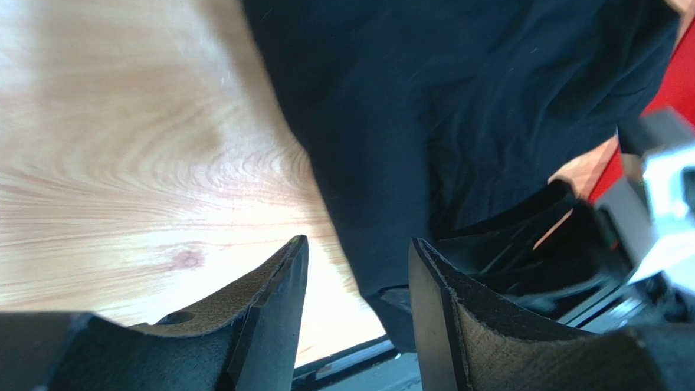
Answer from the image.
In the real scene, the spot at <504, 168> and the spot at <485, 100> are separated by 3 inches, point to point.
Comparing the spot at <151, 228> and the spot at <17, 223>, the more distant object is the spot at <151, 228>.
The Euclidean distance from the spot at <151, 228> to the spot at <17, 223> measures 2 inches.
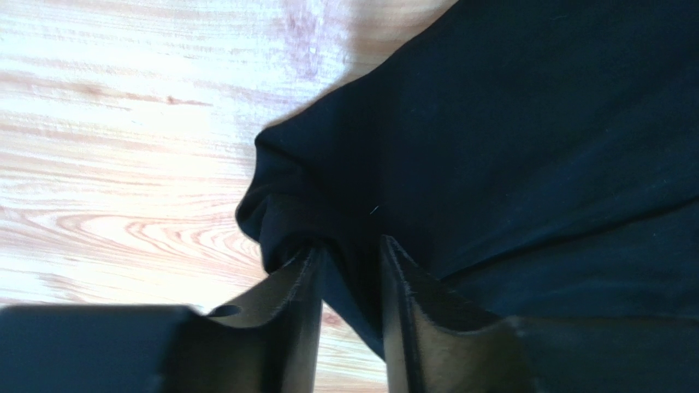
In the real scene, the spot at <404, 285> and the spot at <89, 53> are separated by 7 inches, point to point.
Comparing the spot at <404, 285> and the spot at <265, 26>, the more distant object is the spot at <265, 26>.
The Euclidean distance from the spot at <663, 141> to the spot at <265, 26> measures 7 inches.
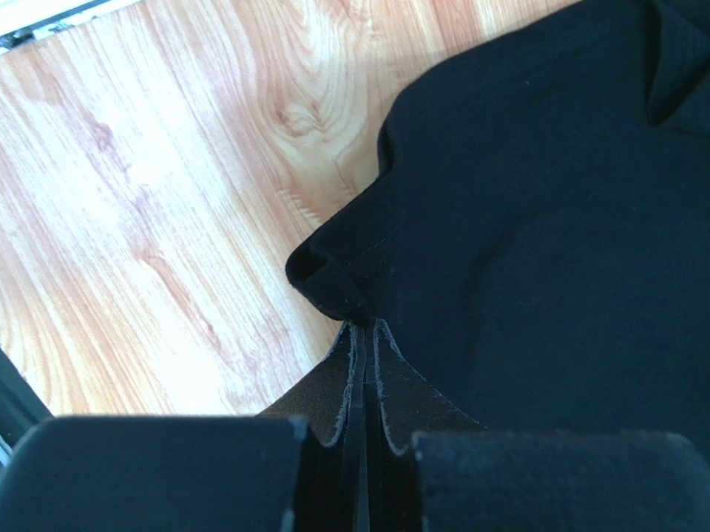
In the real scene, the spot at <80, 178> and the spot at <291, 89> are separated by 4 inches, point to point.
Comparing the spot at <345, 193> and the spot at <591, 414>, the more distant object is the spot at <591, 414>.
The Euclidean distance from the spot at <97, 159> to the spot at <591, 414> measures 12 inches.
